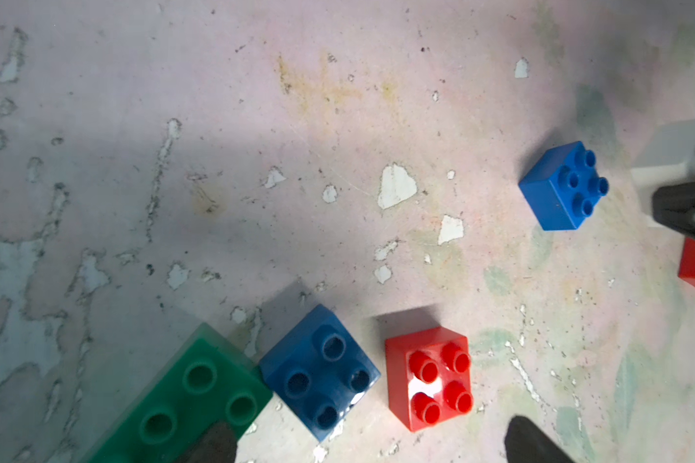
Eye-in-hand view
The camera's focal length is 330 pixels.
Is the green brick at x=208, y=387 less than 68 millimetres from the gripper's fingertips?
Yes
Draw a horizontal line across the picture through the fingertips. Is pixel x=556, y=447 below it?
Yes
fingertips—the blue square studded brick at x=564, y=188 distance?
About 13.5 centimetres
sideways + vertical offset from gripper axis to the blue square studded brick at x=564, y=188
Right by 9.5 centimetres and up by 3.5 centimetres
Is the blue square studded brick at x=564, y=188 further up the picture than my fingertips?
Yes
